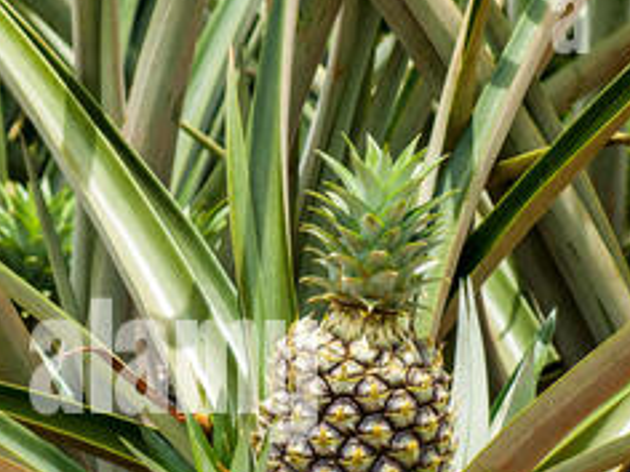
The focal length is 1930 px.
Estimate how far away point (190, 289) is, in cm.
129.5
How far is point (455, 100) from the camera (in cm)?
132.1
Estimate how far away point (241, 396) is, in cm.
128.5
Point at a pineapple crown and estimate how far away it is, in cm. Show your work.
Position in the image: (375, 233)
Edge pixels: (369, 310), (383, 150)
Apparent size = √((383 − 369)² + (310 − 150)²) = 161 px
Real size ≈ 10.0 cm
Depth = focal length × real size / apparent size = 1930 × 10.0 / 161 = 119.9 cm
